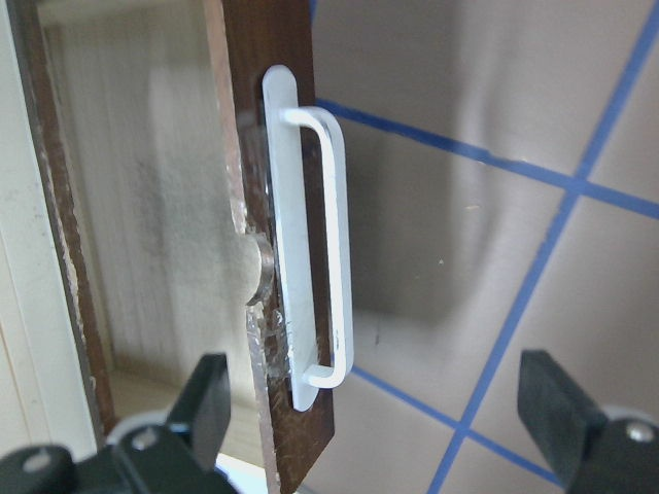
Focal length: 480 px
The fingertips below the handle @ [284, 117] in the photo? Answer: Yes
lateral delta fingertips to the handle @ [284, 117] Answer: Left by 1.6 inches
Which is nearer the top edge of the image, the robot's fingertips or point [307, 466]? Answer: The robot's fingertips
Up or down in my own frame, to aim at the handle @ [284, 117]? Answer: Up
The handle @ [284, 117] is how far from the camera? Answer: 9.6 inches
